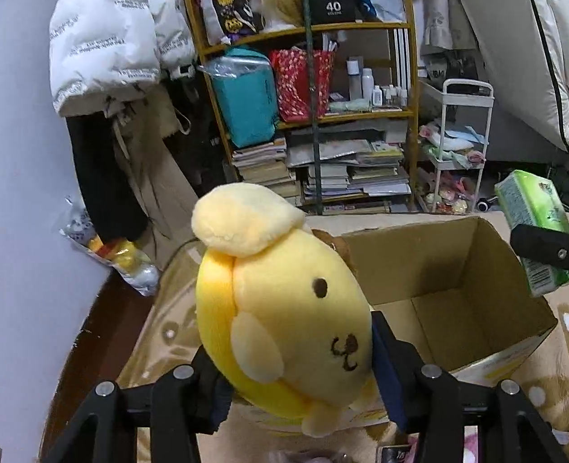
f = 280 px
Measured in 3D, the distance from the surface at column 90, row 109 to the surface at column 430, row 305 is 794 millimetres.
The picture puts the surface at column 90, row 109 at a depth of 513 millimetres.
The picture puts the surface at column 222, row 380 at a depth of 77 millimetres.
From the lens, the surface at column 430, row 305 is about 288 millimetres away.
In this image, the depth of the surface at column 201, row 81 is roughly 925 millimetres.
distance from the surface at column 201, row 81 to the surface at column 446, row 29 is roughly 965 millimetres
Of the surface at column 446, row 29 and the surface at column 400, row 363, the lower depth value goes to the surface at column 400, row 363.
